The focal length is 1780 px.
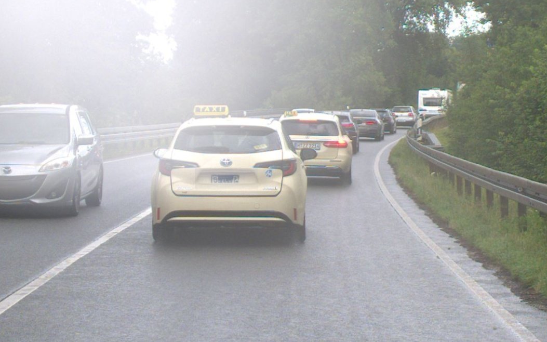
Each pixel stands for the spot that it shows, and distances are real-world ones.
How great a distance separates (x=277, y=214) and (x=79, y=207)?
720 centimetres

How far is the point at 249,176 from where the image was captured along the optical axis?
19.2 m

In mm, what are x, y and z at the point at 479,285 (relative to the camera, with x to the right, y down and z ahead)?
(1843, 1012, 15955)

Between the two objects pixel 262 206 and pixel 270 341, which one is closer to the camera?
pixel 270 341

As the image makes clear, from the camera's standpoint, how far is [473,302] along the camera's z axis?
47.1 feet

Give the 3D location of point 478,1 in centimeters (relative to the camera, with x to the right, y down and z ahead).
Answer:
(787, -646, 6834)

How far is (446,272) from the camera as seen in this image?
17.0 metres

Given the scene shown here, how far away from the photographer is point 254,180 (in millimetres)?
19308

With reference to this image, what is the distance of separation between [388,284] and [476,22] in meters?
42.2

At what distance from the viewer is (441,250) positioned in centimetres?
1984

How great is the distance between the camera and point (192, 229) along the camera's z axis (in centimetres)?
1941

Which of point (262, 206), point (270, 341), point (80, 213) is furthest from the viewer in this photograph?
point (80, 213)

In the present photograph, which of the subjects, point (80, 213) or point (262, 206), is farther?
point (80, 213)

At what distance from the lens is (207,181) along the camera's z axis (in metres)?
19.3

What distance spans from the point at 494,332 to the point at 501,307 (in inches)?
59.2

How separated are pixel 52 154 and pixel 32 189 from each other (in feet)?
2.00

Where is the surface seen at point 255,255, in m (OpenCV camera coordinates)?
(-0.19, 0.89, 18.90)

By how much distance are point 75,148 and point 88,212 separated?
3.27 feet

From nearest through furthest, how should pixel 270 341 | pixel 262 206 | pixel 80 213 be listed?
pixel 270 341 → pixel 262 206 → pixel 80 213

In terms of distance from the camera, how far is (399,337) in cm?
1218

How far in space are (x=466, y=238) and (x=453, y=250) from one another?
1842mm

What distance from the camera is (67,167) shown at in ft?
84.1
